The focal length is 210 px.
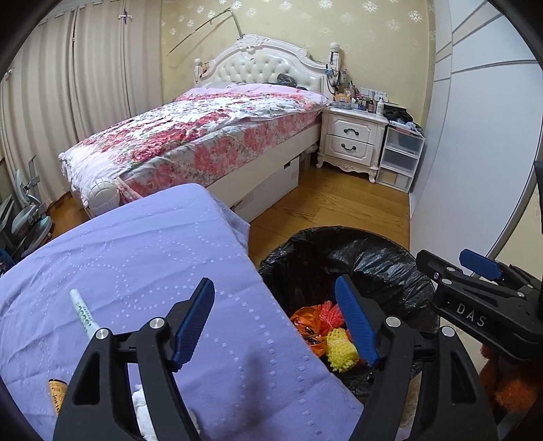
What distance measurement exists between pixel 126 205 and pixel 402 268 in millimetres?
477

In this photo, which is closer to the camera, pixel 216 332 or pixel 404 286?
pixel 216 332

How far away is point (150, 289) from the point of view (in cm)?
17.3

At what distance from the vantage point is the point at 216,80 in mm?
2038

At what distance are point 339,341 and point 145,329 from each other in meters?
0.295

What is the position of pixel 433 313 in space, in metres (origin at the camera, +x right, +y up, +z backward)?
(0.233, -0.126, -0.220)

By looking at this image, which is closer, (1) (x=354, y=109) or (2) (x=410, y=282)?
(2) (x=410, y=282)

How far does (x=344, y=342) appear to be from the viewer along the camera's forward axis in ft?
0.893

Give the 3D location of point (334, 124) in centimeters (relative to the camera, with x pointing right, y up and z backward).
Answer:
(48.4, 82.9, -147.6)

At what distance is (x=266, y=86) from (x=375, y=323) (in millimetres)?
1913

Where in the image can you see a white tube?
(83, 313)

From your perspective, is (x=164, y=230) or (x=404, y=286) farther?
(x=404, y=286)

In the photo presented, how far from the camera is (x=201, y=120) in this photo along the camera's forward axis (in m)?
0.725

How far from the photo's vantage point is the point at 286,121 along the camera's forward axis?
42.64 inches

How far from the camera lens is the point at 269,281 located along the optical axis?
276 millimetres

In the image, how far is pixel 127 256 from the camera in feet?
0.672

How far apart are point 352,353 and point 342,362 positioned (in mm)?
21

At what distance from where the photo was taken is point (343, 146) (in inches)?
60.75
